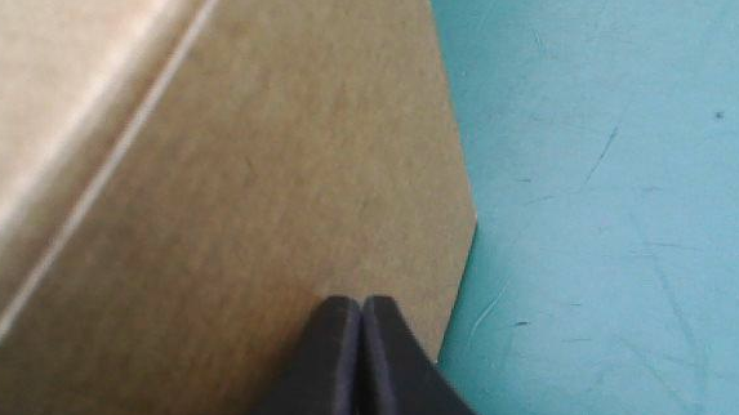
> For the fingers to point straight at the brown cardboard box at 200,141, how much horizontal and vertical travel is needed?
Left by 0.8 inches; up by 2.0 inches
